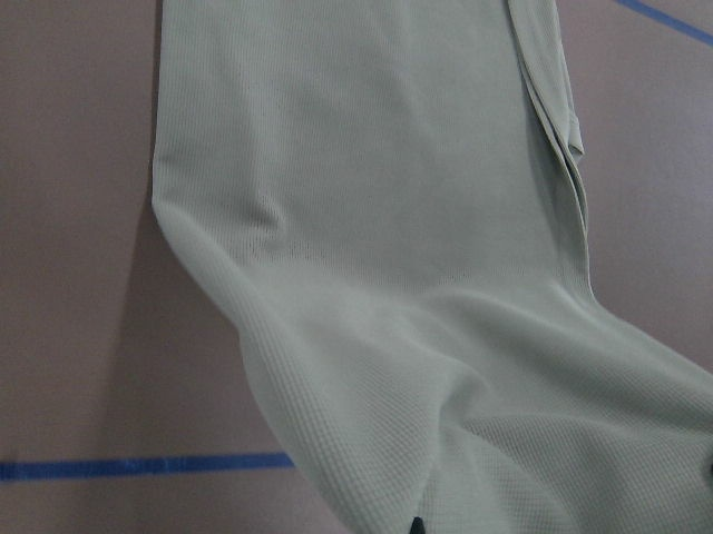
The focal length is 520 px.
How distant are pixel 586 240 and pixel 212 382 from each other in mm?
307

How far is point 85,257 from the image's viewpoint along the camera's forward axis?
291 millimetres

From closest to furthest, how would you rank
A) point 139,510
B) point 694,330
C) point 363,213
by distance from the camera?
point 139,510
point 363,213
point 694,330

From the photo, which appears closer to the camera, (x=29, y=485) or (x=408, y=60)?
(x=29, y=485)

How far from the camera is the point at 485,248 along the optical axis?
38.5cm

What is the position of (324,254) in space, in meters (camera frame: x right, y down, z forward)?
(-0.021, -0.010, 0.334)

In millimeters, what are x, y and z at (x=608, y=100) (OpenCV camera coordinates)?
(220, -149, 453)

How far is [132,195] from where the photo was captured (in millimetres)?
298

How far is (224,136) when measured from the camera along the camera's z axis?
0.31m

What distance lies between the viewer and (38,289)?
282 millimetres

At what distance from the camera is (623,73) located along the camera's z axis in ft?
1.51

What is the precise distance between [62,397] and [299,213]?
0.560 ft

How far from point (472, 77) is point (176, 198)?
0.23m

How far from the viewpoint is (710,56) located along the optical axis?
0.51 m

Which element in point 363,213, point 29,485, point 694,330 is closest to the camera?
point 29,485

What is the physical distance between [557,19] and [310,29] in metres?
0.22

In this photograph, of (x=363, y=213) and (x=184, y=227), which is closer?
(x=184, y=227)

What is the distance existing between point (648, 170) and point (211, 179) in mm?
393

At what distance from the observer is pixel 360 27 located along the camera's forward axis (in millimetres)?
351

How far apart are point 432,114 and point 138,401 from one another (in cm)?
27.1

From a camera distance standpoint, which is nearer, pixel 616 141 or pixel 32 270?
pixel 32 270

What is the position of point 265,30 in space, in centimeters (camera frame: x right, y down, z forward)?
(-5.7, -15.0, 32.4)

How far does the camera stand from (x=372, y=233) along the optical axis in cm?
35.1
